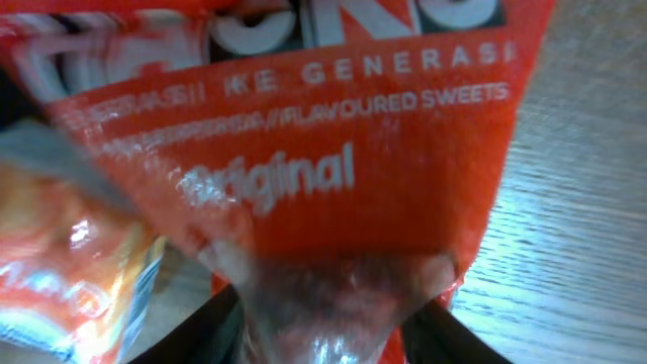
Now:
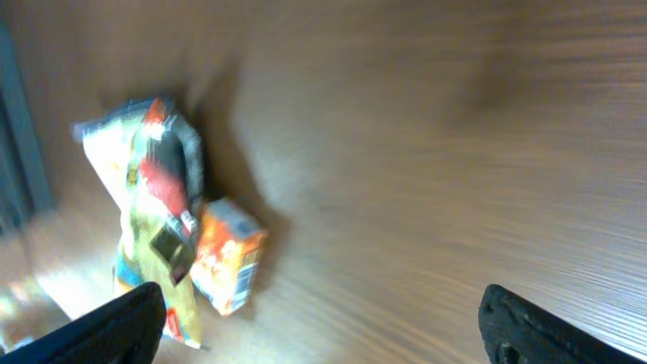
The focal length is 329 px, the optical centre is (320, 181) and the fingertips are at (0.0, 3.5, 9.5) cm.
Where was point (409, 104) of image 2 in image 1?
out of view
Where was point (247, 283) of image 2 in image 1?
[148, 293]
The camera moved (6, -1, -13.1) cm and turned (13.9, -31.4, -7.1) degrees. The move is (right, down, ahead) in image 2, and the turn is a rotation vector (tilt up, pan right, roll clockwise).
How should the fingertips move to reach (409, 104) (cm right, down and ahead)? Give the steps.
Match in image 1: out of view, so can't triangulate
Depth: about 15.5 cm
Right of the camera = (x - centre x) * depth / focal length = (409 - 320) * 15.5 / 329 = 4.2 cm
Down from the camera = (y - centre y) * depth / focal length = (104 - 181) * 15.5 / 329 = -3.6 cm
From the fingertips = (right, down, depth) - fingertips = (4.2, -3.6, 15.5) - (0.0, 3.5, 9.5) = (4.2, -7.1, 6.0) cm
Is that point where the fingertips would close? no
